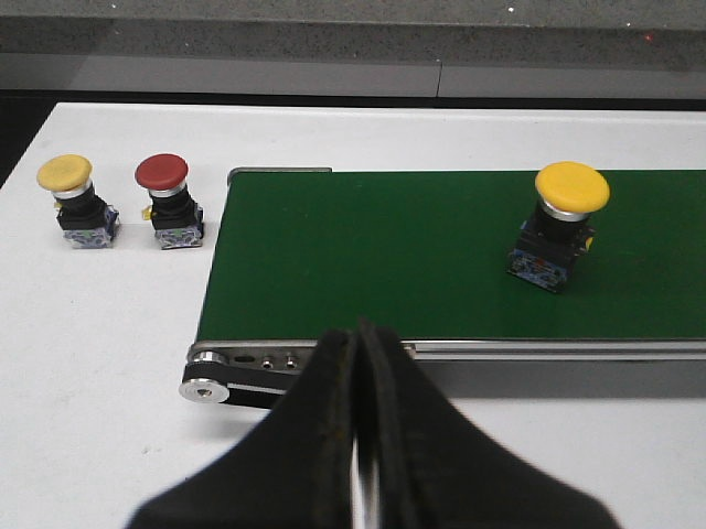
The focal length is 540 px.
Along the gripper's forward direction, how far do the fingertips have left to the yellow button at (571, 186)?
0.200m.

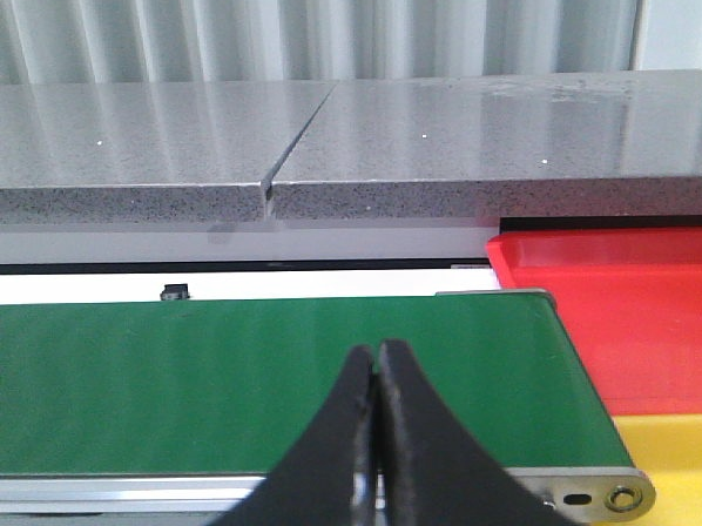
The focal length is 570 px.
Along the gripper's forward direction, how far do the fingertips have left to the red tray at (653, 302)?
0.326m.

